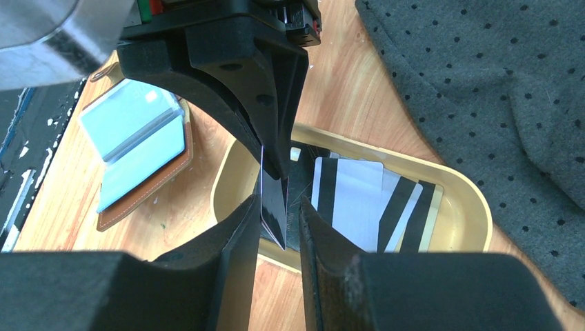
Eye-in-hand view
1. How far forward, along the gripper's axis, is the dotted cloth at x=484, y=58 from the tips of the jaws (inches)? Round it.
5in along the approach axis.
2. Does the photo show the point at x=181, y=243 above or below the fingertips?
In the photo, the point at x=181, y=243 is below the fingertips.
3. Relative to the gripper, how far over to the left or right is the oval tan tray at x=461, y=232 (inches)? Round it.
It's 5in to the right.
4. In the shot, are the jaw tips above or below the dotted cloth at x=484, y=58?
In the shot, the jaw tips are below the dotted cloth at x=484, y=58.
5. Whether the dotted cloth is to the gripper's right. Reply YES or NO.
YES
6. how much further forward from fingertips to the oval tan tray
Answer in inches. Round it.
About 1in.
